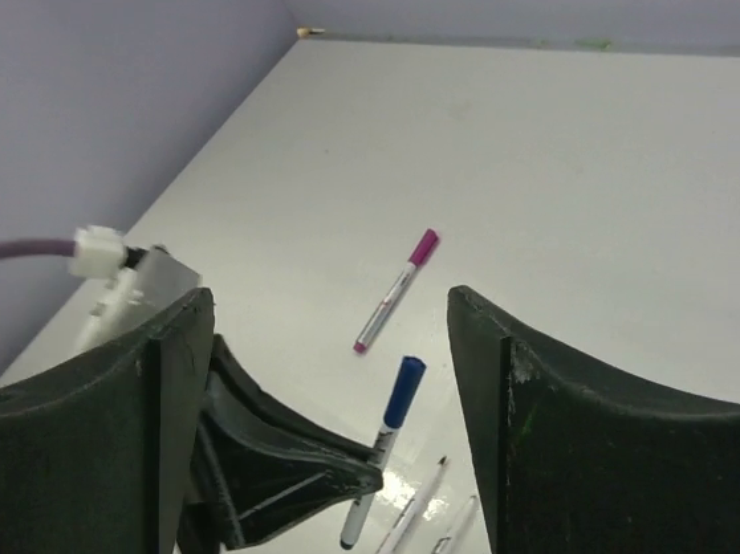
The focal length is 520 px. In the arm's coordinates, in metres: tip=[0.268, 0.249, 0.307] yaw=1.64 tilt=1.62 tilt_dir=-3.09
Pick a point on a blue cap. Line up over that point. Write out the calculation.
Blue cap: pixel (411, 371)
Going straight down, the gripper lands at: (514, 527)
Offset right in the image ~ -0.012 m
Offset up in the image ~ 0.035 m
Image right, in the arm's axes = (cos(yaw), sin(yaw)) = (cos(1.64), sin(1.64)) = (-0.069, 0.998)
Image up, in the arm's axes = (-sin(yaw), cos(yaw)) = (-0.998, -0.069)
Move = offset right * image right + offset up * image up = -0.012 * (-0.069, 0.998) + 0.035 * (-0.998, -0.069) = (-0.034, -0.014) m
Goal = tip + move = (0.268, 0.249) + (-0.034, -0.014) = (0.234, 0.235) m
Length of the move = sqrt((-0.034)**2 + (-0.014)**2) = 0.037 m
Lined up to begin with (within 0.02 m)? 0.037 >= 0.02, so no
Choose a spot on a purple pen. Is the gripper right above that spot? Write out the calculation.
Purple pen: pixel (429, 241)
Going straight down, the gripper lands at: (514, 527)
Offset right in the image ~ -0.024 m
Offset up in the image ~ 0.252 m
Image right, in the arm's axes = (cos(yaw), sin(yaw)) = (cos(1.64), sin(1.64)) = (-0.069, 0.998)
Image up, in the arm's axes = (-sin(yaw), cos(yaw)) = (-0.998, -0.069)
Move = offset right * image right + offset up * image up = -0.024 * (-0.069, 0.998) + 0.252 * (-0.998, -0.069) = (-0.250, -0.041) m
Goal = tip + move = (0.268, 0.249) + (-0.250, -0.041) = (0.018, 0.208) m
Length of the move = sqrt((-0.250)**2 + (-0.041)**2) = 0.253 m
Lined up (within 0.02 m)? 0.253 >= 0.02, so no
